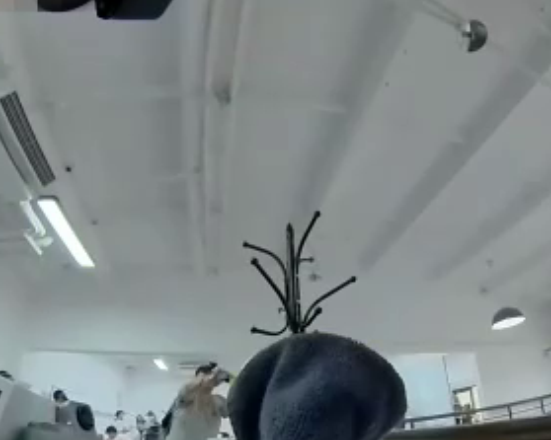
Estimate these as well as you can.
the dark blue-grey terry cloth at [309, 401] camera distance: 2.8 inches.
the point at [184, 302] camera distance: 212.6 inches.
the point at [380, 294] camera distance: 221.8 inches.
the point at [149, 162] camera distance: 151.7 inches.
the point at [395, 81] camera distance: 131.6 inches.
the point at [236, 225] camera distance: 197.1 inches.
